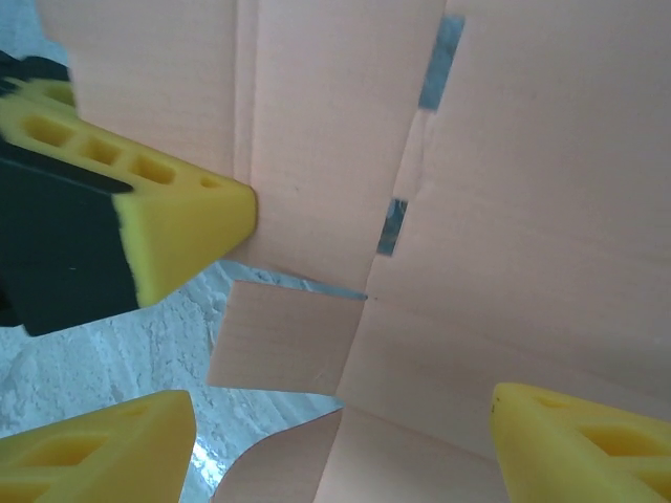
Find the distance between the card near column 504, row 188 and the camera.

About 98mm.

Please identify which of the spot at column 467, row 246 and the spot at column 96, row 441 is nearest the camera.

The spot at column 96, row 441.

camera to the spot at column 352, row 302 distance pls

About 130mm.

